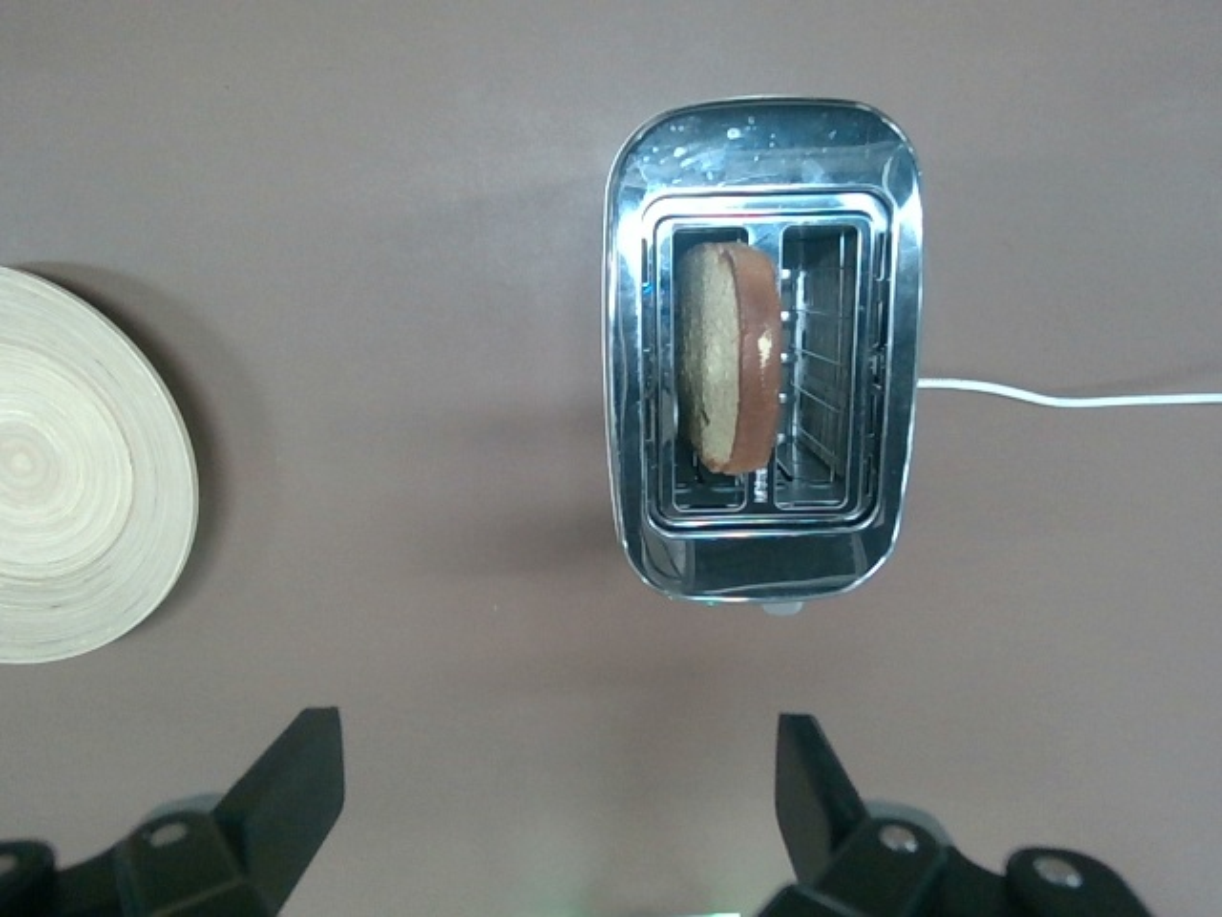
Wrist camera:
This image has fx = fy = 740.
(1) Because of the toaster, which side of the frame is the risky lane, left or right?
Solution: right
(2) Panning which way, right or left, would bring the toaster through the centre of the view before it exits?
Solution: right
